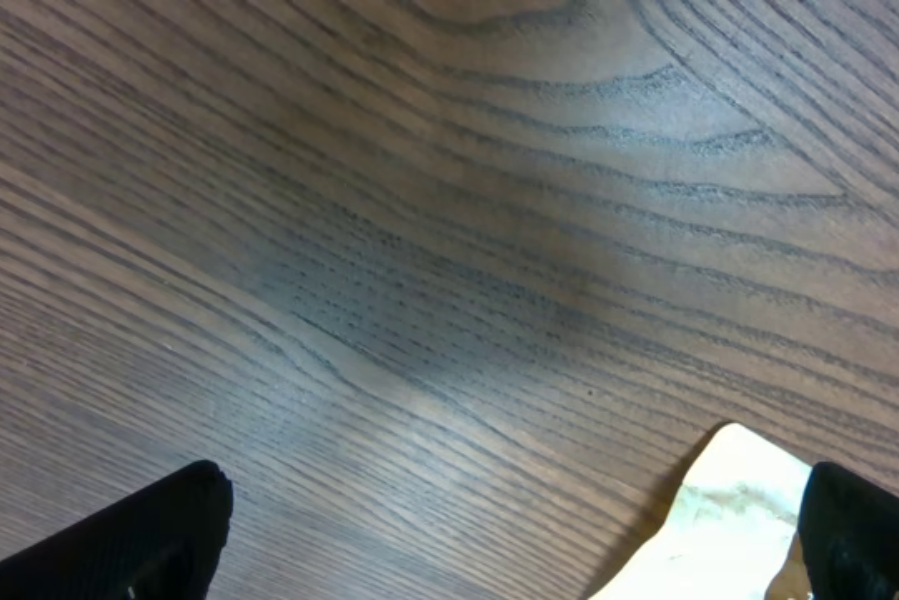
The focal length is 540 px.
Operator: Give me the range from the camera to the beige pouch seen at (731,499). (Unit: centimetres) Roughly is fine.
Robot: 19 cm
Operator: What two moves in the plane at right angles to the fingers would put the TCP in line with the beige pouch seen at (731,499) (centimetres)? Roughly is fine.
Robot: Right 8 cm, down 8 cm
